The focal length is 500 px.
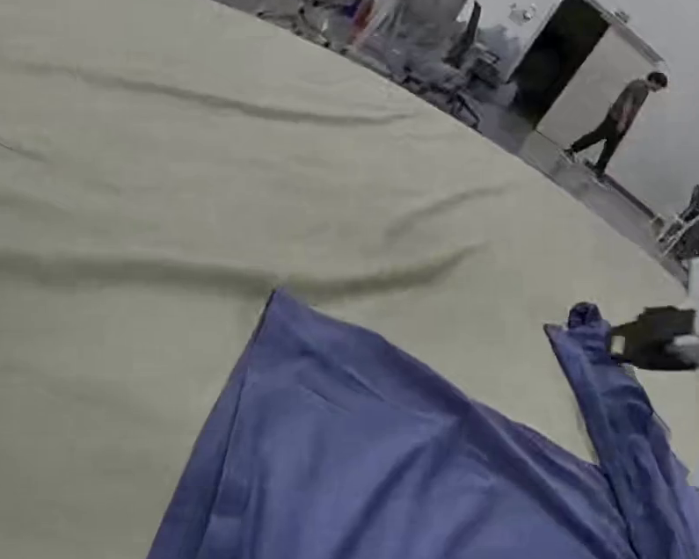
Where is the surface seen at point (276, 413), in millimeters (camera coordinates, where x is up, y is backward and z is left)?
(-78, -286, 44)

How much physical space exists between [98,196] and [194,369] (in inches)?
7.10

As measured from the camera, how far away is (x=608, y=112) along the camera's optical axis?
6316mm

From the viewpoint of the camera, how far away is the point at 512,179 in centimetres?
107.4

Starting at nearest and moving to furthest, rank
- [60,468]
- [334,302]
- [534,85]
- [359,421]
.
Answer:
1. [60,468]
2. [359,421]
3. [334,302]
4. [534,85]

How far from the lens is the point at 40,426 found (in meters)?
0.212

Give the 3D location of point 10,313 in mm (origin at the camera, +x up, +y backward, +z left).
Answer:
(-11, -252, 199)

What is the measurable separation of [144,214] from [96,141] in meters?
0.122

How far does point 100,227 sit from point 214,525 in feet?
0.768

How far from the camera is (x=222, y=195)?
1.468ft

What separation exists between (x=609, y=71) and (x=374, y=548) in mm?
7773

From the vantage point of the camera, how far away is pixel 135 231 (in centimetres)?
35.5

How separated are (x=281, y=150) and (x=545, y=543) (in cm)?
49.1

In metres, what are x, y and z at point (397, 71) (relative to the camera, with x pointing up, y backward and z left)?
(1.321, -3.018, -0.294)

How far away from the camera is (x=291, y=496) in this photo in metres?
0.246

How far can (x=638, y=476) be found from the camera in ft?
1.254

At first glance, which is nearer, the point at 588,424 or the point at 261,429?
the point at 261,429

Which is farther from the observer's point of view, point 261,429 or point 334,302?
point 334,302

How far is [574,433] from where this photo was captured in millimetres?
433

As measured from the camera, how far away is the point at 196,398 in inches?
10.74

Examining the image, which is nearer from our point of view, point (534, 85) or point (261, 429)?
point (261, 429)

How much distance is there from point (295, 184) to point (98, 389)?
0.337 meters

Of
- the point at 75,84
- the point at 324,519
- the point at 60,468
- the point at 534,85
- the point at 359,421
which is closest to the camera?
the point at 60,468
